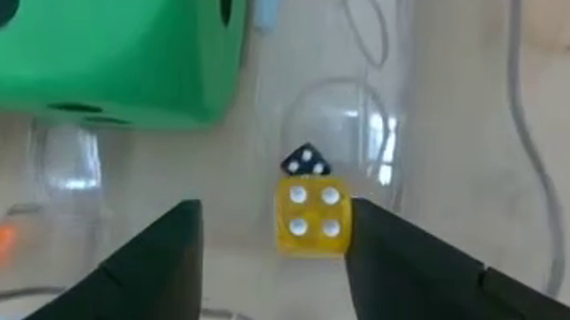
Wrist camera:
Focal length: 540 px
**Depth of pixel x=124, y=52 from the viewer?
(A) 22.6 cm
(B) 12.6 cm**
(B) 12.6 cm

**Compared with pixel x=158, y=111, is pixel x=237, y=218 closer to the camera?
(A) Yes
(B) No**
(B) No

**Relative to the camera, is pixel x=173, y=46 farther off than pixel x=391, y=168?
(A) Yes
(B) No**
(B) No

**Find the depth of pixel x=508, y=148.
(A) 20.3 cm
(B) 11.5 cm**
(A) 20.3 cm

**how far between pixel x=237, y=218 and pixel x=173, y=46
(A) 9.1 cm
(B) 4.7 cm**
(A) 9.1 cm

